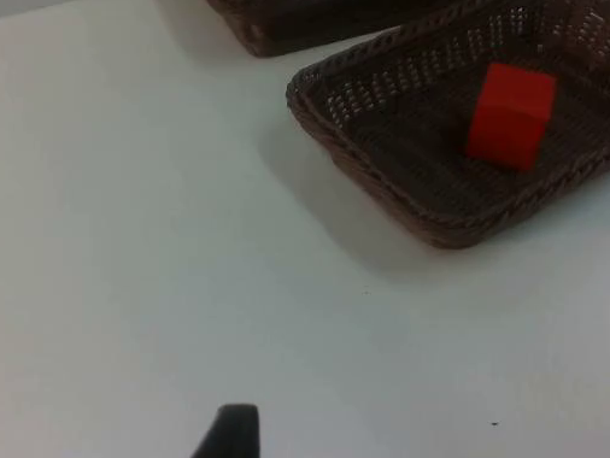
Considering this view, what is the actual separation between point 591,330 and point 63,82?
46.6cm

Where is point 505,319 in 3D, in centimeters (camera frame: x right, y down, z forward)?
(12.8, 5.8, 47.7)

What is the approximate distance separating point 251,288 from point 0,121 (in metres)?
0.28

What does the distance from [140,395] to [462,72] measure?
36.8 centimetres

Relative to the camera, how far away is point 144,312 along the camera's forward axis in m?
0.48

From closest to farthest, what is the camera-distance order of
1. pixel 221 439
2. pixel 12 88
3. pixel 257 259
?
pixel 221 439
pixel 257 259
pixel 12 88

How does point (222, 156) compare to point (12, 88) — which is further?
point (12, 88)

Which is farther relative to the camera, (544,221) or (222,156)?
(222,156)

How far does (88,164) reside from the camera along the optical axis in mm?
574

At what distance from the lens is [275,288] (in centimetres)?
49.3

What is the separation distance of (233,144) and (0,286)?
206 mm

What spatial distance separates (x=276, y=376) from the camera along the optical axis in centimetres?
44.8

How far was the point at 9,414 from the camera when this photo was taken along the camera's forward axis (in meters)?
0.43

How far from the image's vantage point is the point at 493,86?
532 mm

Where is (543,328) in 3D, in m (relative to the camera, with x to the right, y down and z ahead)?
(0.150, 0.063, 0.473)

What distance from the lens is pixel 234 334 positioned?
1.537 feet

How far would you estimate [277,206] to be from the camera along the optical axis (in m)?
0.54

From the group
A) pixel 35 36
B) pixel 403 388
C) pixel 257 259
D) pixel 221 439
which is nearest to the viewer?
pixel 221 439

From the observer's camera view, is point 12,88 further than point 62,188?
Yes

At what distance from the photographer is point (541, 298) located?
0.49m

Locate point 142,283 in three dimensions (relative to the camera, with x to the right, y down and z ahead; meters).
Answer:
(-0.110, 0.037, 0.495)

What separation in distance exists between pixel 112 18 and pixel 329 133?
0.32 m

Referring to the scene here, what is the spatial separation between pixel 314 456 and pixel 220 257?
15.9 centimetres
